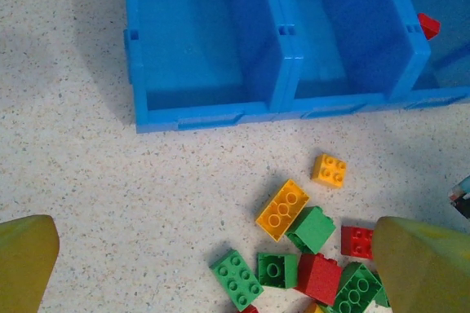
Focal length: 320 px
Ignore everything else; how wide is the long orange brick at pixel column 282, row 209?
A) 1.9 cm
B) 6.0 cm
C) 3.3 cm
C

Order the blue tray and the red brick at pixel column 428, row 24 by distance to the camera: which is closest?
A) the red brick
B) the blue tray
B

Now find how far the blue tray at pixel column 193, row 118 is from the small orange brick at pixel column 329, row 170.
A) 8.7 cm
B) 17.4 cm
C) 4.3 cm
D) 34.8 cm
B

